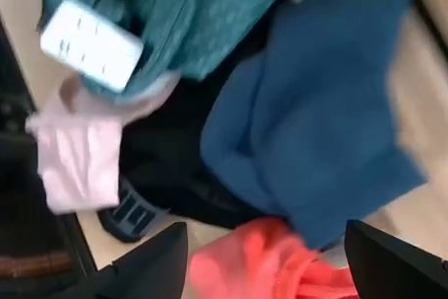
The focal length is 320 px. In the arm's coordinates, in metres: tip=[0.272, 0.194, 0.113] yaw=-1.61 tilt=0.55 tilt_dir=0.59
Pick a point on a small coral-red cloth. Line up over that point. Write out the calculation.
Small coral-red cloth: pixel (273, 292)
Where the gripper would land: (304, 221)
Error right in the picture ≈ -0.021 m
Error up in the picture ≈ -0.045 m
Picture right, in the arm's axes = (cos(yaw), sin(yaw)) = (cos(-1.61), sin(-1.61)) = (-0.039, -0.999)
Picture up, in the arm's axes = (-sin(yaw), cos(yaw)) = (0.999, -0.039)
Move = error right × picture right + error up × picture up = -0.021 × (-0.039, -0.999) + (-0.045) × (0.999, -0.039) = (-0.044, 0.023) m
Target = tip + move = (0.272, 0.194) + (-0.044, 0.023) = (0.228, 0.217) m
Length of the move = √((-0.044)² + 0.023²) = 0.050 m
Lined up before moving (within 0.02 m)? 0.050 ≥ 0.02, so no
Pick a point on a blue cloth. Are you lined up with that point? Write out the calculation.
Blue cloth: pixel (301, 153)
Where the gripper would land: (304, 221)
Error right in the picture ≈ 0.000 m
Error up in the picture ≈ 0.038 m
Picture right, in the arm's axes = (cos(yaw), sin(yaw)) = (cos(-1.61), sin(-1.61)) = (-0.039, -0.999)
Picture up, in the arm's axes = (-sin(yaw), cos(yaw)) = (0.999, -0.039)
Move = error right × picture right + error up × picture up = 0.000 × (-0.039, -0.999) + 0.038 × (0.999, -0.039) = (0.038, -0.001) m
Target = tip + move = (0.272, 0.194) + (0.038, -0.001) = (0.310, 0.193) m
Length of the move = √(0.038² + (-0.001)²) = 0.038 m
Lined up (within 0.02 m)? 0.038 ≥ 0.02, so no
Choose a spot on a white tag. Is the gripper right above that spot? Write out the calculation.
White tag: pixel (85, 40)
Where the gripper would land: (304, 221)
Error right in the picture ≈ -0.125 m
Error up in the picture ≈ 0.107 m
Picture right, in the arm's axes = (cos(yaw), sin(yaw)) = (cos(-1.61), sin(-1.61)) = (-0.039, -0.999)
Picture up, in the arm's axes = (-sin(yaw), cos(yaw)) = (0.999, -0.039)
Move = error right × picture right + error up × picture up = -0.125 × (-0.039, -0.999) + 0.107 × (0.999, -0.039) = (0.112, 0.121) m
Target = tip + move = (0.272, 0.194) + (0.112, 0.121) = (0.384, 0.315) m
Length of the move = √(0.112² + 0.121²) = 0.165 m
Lined up (within 0.02 m)? 0.165 ≥ 0.02, so no
